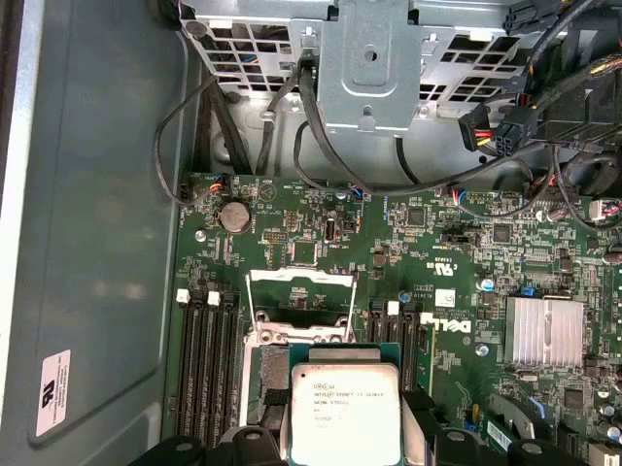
Query: I'd like the distance from the camera to the finned aluminium heat sink at pixel (542, 331). Use cm.
Result: 24.3 cm
Query: I'd like the distance from the camera to the cpu cover at pixel (301, 276). Use cm.
Result: 25.9 cm
Query: The finned aluminium heat sink at pixel (542, 331): how wide (cm)?
Result: 4.8 cm
Query: Judging from the image, how far is the cpu cover at pixel (301, 276) from the finned aluminium heat sink at pixel (542, 331) (cm)?
Result: 15.9 cm
